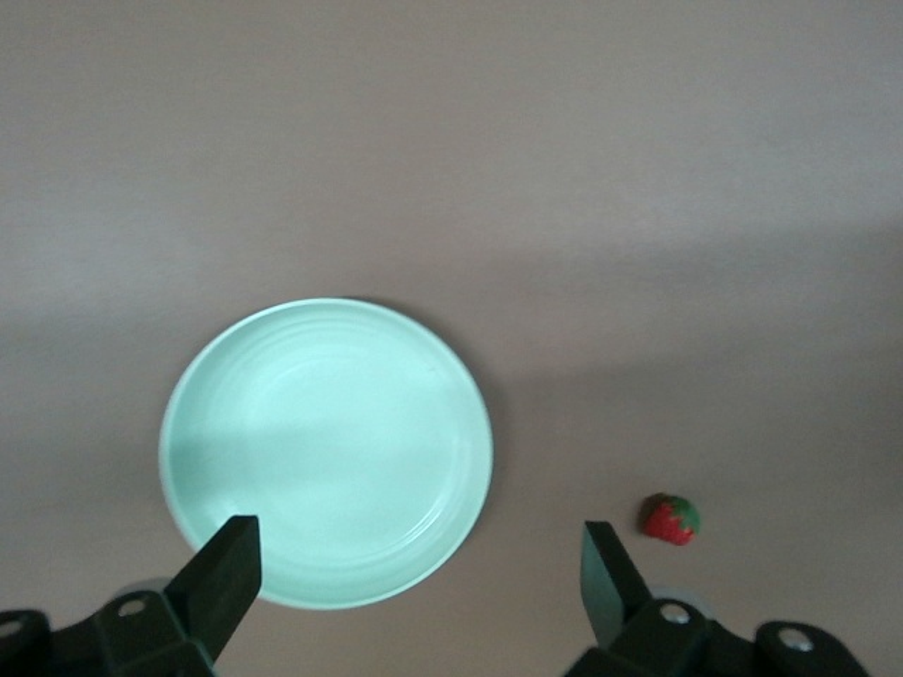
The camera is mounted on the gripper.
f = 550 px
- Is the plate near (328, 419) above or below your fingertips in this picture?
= above
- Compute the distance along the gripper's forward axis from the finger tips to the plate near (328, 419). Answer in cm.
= 18.8
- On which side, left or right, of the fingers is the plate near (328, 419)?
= left
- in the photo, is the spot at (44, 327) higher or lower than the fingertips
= higher
